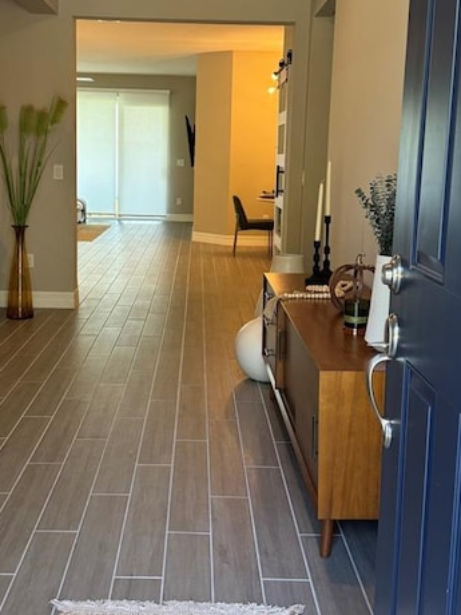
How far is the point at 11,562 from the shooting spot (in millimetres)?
2363

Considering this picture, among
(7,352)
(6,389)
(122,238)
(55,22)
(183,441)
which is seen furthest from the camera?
(122,238)

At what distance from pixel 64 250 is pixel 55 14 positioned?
193 centimetres

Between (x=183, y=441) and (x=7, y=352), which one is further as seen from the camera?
(x=7, y=352)

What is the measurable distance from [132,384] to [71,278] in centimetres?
219

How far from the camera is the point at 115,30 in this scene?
28.0 ft

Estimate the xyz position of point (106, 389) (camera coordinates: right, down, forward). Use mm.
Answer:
(-713, 465, 4137)

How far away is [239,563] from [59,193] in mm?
4278

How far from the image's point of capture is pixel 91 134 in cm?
1395

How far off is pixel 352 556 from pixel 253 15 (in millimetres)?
4490

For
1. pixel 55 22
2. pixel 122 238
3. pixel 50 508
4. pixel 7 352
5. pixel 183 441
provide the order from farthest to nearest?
1. pixel 122 238
2. pixel 55 22
3. pixel 7 352
4. pixel 183 441
5. pixel 50 508

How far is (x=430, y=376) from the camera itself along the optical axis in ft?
4.30

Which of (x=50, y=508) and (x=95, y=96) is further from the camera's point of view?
(x=95, y=96)

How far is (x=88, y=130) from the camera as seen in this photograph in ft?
45.7

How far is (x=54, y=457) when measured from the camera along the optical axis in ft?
10.5

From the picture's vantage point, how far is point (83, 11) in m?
5.66

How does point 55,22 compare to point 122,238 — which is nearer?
point 55,22

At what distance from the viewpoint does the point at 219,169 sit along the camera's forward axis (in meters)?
10.5

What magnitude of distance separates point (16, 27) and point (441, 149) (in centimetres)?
533

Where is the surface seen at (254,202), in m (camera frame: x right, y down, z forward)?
(0.35, -1.57, 10.71)

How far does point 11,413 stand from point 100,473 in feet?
2.97

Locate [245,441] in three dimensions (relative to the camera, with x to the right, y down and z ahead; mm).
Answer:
(65, 624, 3437)

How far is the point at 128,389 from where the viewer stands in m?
4.15
